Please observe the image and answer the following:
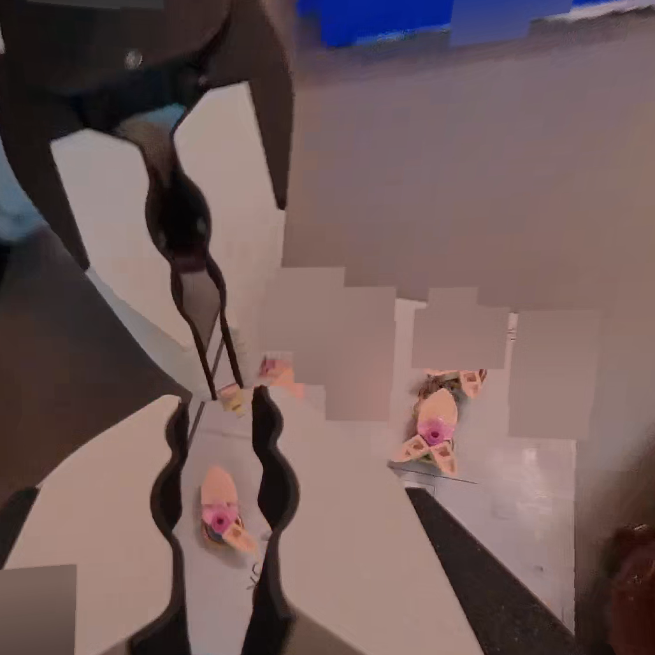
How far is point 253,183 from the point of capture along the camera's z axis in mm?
170

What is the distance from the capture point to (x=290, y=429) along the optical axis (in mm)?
108

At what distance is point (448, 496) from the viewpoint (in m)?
0.227

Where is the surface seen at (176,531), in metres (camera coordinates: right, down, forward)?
(-0.068, 0.092, 0.210)

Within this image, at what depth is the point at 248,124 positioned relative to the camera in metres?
0.174

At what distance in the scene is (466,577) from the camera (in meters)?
0.076

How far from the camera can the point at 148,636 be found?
0.188 ft

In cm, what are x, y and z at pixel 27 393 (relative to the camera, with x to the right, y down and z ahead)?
(-16.4, 3.6, 25.3)

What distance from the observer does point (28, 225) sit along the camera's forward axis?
1.035ft

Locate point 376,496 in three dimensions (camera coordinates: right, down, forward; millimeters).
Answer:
(8, 31, 91)

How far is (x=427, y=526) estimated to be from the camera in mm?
85

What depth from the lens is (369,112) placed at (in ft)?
1.316

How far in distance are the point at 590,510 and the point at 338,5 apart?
1.206 ft
